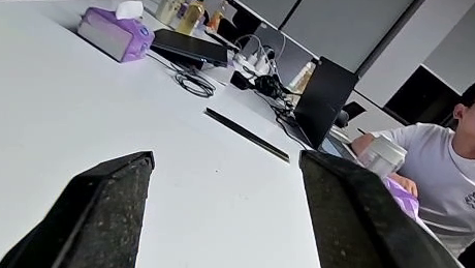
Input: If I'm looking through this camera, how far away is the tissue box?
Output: 0.541 meters.
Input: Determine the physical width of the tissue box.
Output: 0.062 meters, roughly.
